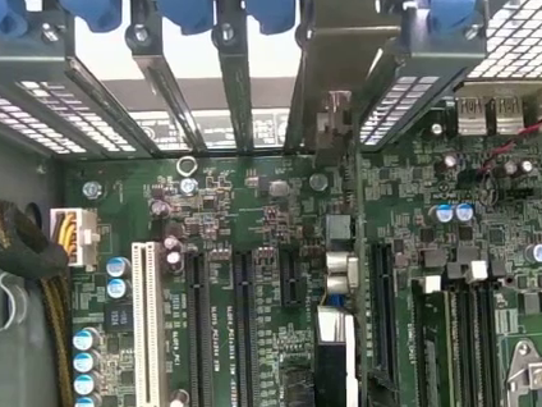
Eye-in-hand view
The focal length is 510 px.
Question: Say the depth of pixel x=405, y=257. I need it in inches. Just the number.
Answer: 9

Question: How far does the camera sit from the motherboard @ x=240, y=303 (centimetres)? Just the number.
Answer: 22

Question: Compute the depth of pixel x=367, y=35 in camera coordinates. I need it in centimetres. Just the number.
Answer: 13

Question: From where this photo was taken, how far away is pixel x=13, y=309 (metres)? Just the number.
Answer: 0.17

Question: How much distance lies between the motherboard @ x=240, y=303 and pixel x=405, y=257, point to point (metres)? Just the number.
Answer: 0.08

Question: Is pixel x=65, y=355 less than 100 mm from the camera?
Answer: no

